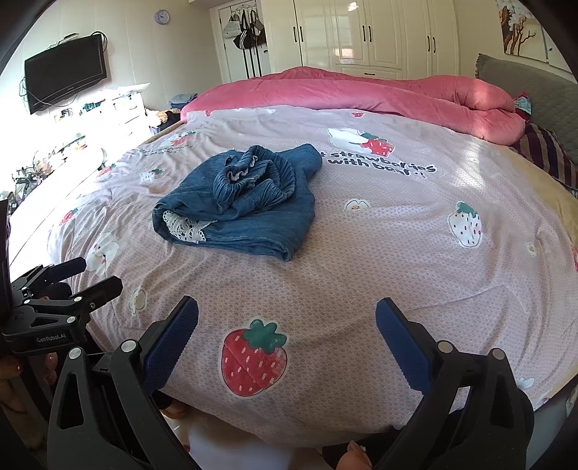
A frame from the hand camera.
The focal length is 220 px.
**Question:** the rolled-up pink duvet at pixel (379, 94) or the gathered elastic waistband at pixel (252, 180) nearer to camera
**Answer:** The gathered elastic waistband is nearer the lens.

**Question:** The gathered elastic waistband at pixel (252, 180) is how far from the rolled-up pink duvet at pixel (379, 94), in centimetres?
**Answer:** My estimate is 63.4 centimetres.

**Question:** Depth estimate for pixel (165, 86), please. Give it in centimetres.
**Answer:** It's about 177.3 centimetres away.

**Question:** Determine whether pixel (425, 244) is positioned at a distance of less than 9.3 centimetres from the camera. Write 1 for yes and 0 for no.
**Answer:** 0

